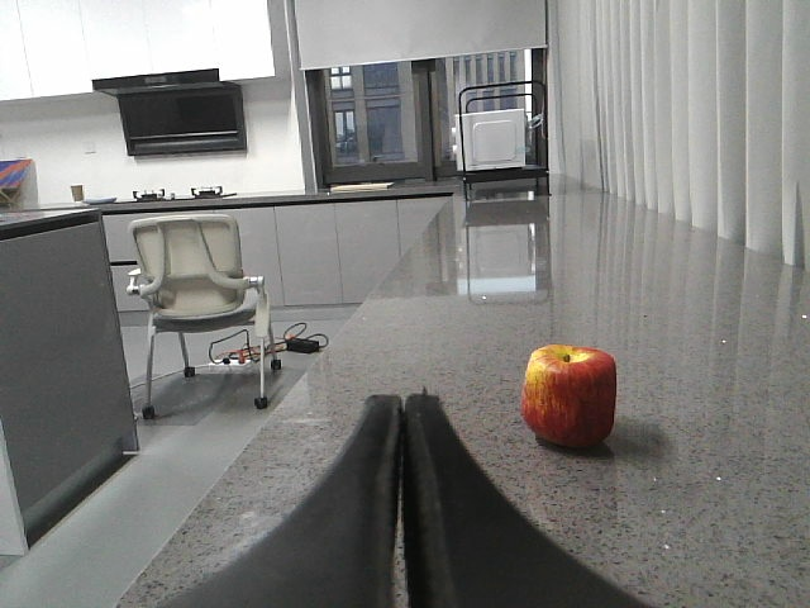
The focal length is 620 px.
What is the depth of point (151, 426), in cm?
268.4
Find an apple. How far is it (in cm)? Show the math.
Location: (570, 397)
Endpoints: (564, 446), (573, 347)
Apparent size = sqrt((573 - 564)^2 + (446 - 347)^2) = 99 px
True size: about 7.1 cm
Distance = focal length * true size / apparent size = 620 * 7.1 / 99 = 44.5 cm
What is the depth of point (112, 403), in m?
2.30
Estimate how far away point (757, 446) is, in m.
0.42
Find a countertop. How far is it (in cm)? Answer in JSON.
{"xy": [709, 508], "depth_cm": 35.5}
